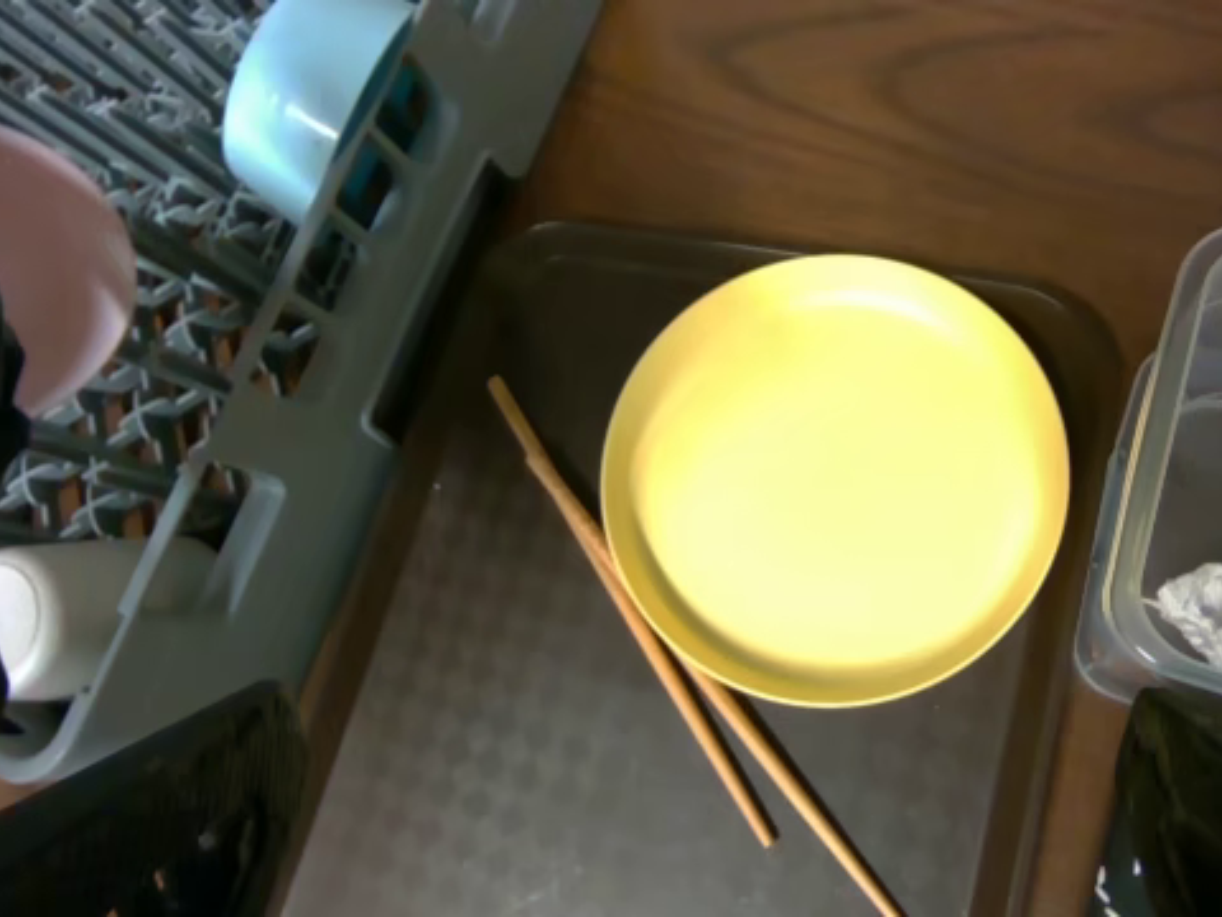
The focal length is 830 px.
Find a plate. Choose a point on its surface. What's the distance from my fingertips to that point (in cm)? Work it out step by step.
Where the fingertips would meet: at (698, 758), depth: about 9.5 cm
Plate: at (836, 467), depth: about 34.8 cm
Forward = object depth - fingertip depth = 34.8 - 9.5 = 25.3 cm
Right of the fingertips: about 5.7 cm
Down from the fingertips: about -3.0 cm
Straight-line distance = sqrt(forward^2 + right^2 + down^2) = sqrt(25.3^2 + 5.7^2 + (-3.0)^2) = 26.1 cm
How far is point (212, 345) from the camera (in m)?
0.437
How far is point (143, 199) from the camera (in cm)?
48.4
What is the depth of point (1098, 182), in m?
0.357
